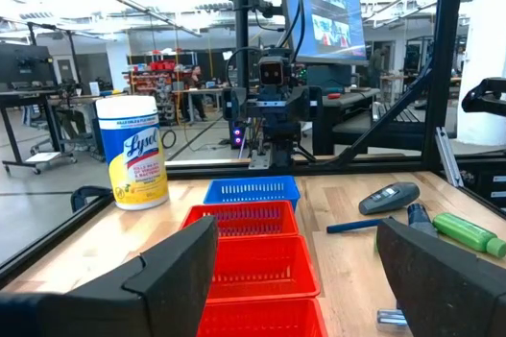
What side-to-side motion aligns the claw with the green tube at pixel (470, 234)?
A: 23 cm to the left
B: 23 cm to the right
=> B
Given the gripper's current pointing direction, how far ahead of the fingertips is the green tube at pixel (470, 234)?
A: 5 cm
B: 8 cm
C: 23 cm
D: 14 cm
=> C
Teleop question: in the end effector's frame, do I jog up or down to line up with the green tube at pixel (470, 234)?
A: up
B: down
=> B
